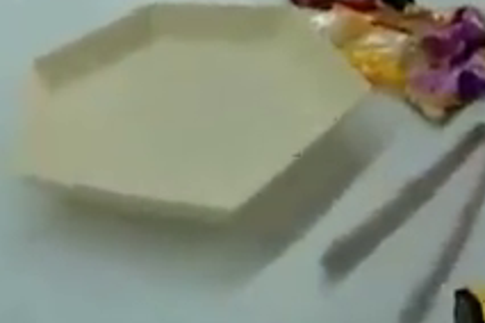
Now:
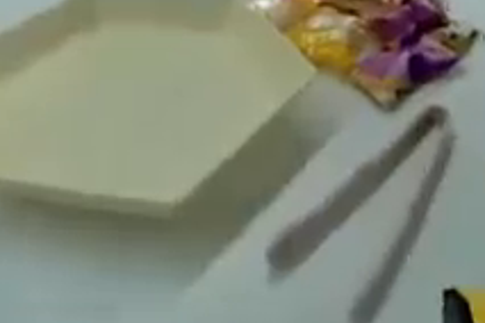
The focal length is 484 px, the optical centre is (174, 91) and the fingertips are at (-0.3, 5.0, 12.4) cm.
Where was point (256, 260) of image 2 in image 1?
[307, 269]
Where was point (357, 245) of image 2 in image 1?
[405, 256]
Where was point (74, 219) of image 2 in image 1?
[131, 224]
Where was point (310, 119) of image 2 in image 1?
[363, 133]
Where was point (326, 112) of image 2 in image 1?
[378, 127]
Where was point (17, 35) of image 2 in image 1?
[76, 47]
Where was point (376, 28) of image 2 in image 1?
[427, 46]
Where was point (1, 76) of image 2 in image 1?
[60, 86]
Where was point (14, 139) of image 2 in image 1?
[74, 148]
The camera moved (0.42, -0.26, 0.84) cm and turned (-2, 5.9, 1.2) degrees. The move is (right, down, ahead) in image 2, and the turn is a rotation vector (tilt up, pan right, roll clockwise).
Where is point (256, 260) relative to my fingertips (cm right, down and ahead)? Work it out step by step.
Same point in image 1: (307, 269)
Lens distortion: too large to triangulate
Depth by eye ~ 20.4 cm
Right of the camera ~ 3.6 cm
Down from the camera ~ 7.5 cm
Offset = (right, down, depth) - fingertips = (3.6, 7.5, 20.4) - (-0.3, 5.0, 12.4) = (3.9, 2.5, 8.0) cm
Is that point where the fingertips would close? no
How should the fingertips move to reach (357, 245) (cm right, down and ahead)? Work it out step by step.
Same point in image 1: (405, 256)
Lens distortion: too large to triangulate
Depth by eye ~ 20.3 cm
Right of the camera ~ 8.4 cm
Down from the camera ~ 7.1 cm
Offset = (right, down, depth) - fingertips = (8.4, 7.1, 20.3) - (-0.3, 5.0, 12.4) = (8.7, 2.1, 7.9) cm
Is that point where the fingertips would close? no
